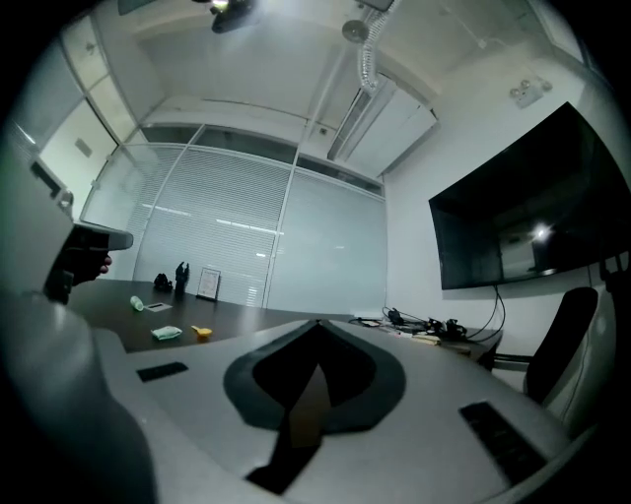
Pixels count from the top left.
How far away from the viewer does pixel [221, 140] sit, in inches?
Roughly 53.4 in.
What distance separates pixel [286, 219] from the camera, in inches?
About 55.1 in from the camera.
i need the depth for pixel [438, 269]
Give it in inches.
Roughly 41.3 in.
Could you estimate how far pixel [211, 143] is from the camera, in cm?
Around 131.1 cm.
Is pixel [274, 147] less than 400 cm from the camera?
Yes
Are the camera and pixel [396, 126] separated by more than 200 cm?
No
